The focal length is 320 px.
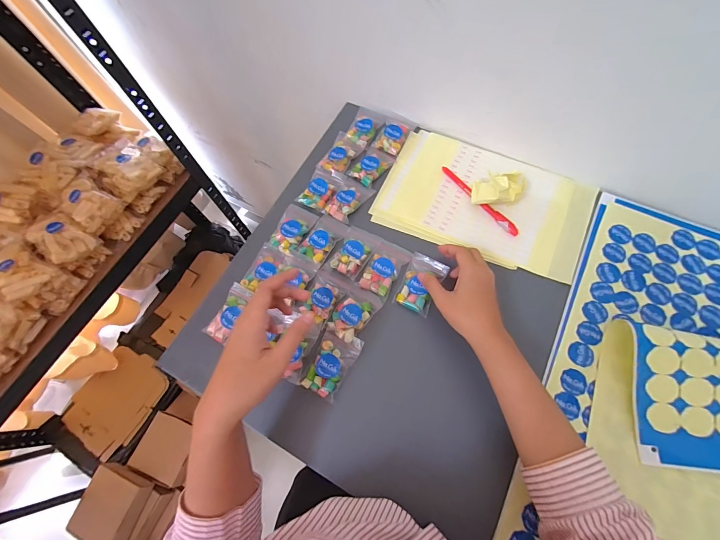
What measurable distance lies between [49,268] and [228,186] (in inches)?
31.45

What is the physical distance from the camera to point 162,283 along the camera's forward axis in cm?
134.4

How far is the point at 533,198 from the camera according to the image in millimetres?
473

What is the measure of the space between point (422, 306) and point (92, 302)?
73.5 cm

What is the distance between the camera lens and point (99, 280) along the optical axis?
2.369 feet

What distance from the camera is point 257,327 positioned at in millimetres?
280

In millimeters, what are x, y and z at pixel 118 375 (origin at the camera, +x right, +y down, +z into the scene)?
(-876, 383, 1178)

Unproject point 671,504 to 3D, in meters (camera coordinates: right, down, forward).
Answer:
(0.310, 0.233, 0.324)

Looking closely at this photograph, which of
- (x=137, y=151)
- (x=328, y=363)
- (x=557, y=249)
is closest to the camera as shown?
(x=328, y=363)

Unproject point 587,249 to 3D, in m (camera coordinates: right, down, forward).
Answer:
(0.308, -0.027, 0.441)

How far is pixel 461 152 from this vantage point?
20.05 inches

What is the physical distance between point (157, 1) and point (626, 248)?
101.9 centimetres

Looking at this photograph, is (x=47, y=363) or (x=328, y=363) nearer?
(x=328, y=363)

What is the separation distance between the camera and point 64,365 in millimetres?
1106

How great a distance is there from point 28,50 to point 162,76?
0.255m

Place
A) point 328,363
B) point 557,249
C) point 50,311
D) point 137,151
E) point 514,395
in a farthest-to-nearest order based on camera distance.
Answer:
point 137,151
point 50,311
point 557,249
point 328,363
point 514,395

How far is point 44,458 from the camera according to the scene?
1.261 m

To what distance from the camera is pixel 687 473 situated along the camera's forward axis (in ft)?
1.084

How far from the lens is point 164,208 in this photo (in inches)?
30.82

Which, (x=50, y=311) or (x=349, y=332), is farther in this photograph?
(x=50, y=311)

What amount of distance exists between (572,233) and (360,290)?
30.5 centimetres

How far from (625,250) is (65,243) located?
976 mm

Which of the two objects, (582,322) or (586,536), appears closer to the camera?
(586,536)
